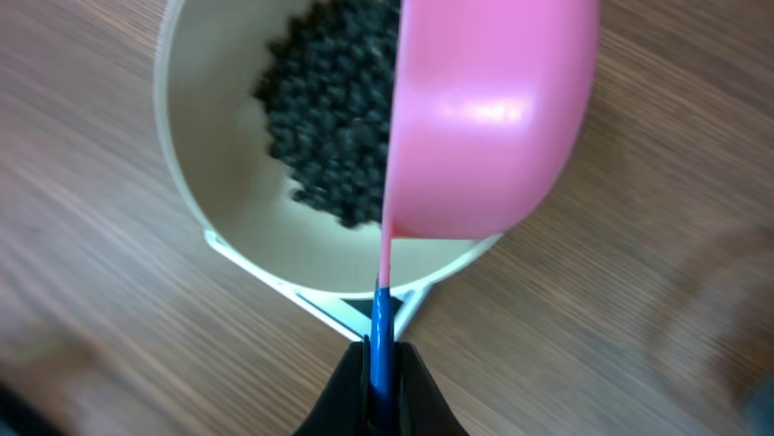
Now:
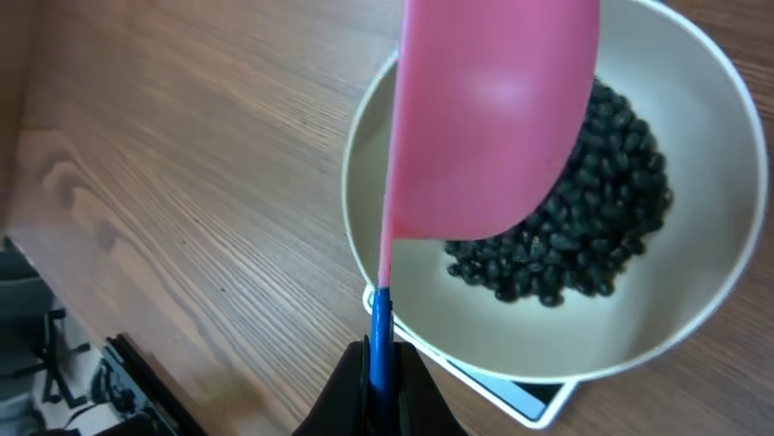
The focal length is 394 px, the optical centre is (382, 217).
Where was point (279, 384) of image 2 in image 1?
[115, 333]
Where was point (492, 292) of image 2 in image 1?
[336, 218]
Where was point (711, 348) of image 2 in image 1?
[527, 268]
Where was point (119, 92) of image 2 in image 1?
out of view
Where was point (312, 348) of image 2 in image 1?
[154, 291]
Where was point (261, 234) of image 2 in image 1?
[85, 161]
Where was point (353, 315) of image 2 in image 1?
[200, 252]
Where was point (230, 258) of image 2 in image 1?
[44, 190]
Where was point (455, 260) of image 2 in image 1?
[299, 186]
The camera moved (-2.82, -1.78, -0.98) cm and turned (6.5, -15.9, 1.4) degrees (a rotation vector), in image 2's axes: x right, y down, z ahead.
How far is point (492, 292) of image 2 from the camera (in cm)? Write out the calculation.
Match in image 1: (336, 218)
Lens distortion: small
Corrected for the turn = (336, 218) rotated by (-6.5, 15.9, -1.4) degrees = (447, 263)
Shift in x = 447 - 492 = -45 px
Pixels from centre = 447 - 382 = 65 px
Depth = (focal length * move right - pixels from centre * move ahead) / shift = (394 * (-2.82) - 65 * (-0.98)) / (-45) = (-1111.08 - (-63.7)) / (-45) = -1047.38 / (-45) = 23.3 cm
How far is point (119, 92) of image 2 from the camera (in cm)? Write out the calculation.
Match in image 1: out of view, so can't triangulate
Depth by eye: about 49.3 cm
